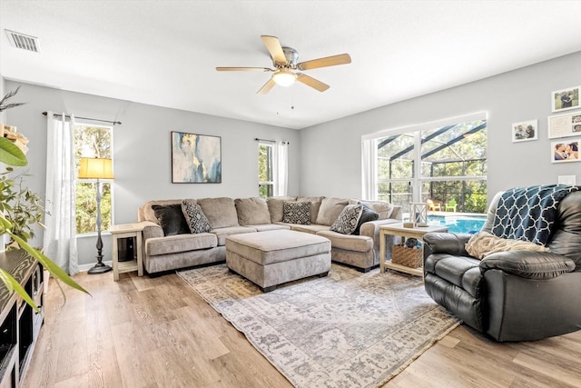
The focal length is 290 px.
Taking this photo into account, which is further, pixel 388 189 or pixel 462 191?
pixel 388 189

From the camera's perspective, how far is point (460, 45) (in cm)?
263

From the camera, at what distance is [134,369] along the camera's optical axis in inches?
67.8

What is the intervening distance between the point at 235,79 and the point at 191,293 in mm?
2443

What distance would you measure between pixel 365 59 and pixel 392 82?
0.78 m

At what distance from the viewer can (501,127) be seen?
328 cm

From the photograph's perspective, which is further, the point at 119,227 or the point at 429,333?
the point at 119,227

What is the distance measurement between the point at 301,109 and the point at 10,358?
13.9 ft

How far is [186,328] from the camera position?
2180 millimetres

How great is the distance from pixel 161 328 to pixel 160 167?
9.33 feet

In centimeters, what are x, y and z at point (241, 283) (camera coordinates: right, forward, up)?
(-53, 312, -98)

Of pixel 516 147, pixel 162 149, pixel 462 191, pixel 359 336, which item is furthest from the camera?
pixel 162 149

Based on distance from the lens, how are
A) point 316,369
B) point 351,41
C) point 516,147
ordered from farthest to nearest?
point 516,147 → point 351,41 → point 316,369

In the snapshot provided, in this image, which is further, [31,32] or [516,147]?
[516,147]

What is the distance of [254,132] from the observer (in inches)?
216

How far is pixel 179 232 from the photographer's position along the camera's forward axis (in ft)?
12.3

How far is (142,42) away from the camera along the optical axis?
8.30ft

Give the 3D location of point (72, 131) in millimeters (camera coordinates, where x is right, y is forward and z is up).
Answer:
(-2812, 3674, 807)

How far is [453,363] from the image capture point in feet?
5.77

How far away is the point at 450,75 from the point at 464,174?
1.26 meters

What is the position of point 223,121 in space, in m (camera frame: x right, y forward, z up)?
(-1.19, 5.08, 1.29)

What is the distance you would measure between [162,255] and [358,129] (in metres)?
3.62

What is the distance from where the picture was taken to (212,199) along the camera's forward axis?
4480 mm
